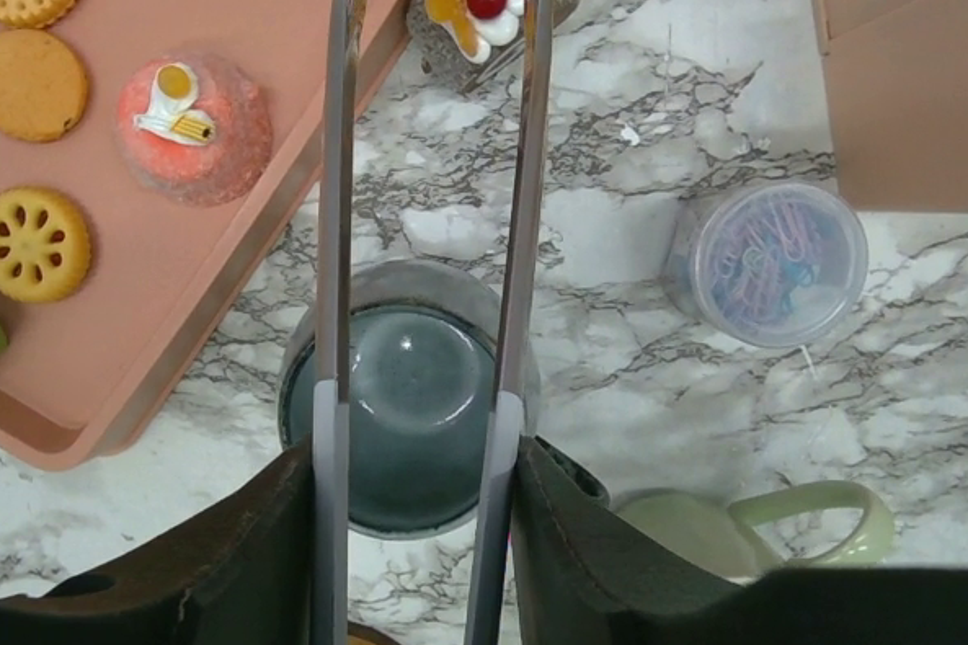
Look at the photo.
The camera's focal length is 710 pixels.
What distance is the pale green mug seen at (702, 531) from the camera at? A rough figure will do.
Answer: The camera sees the pale green mug seen at (702, 531) at a depth of 27 centimetres.
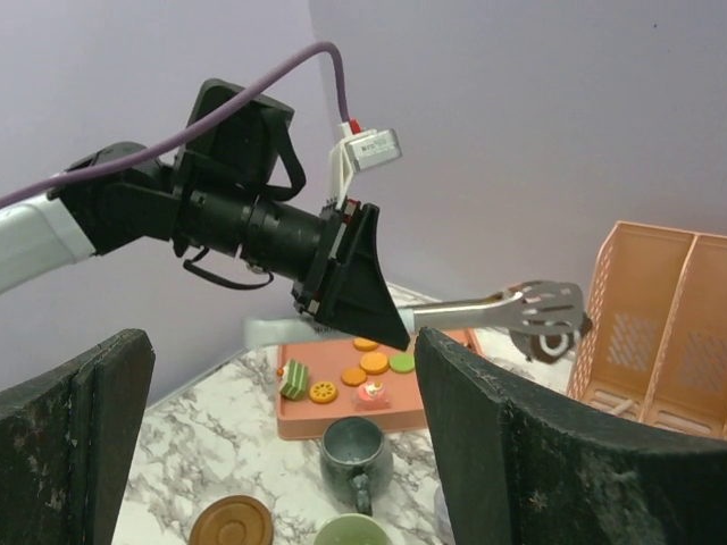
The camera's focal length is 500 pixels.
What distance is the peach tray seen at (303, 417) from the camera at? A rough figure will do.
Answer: The camera sees the peach tray seen at (303, 417) at a depth of 74 centimetres.
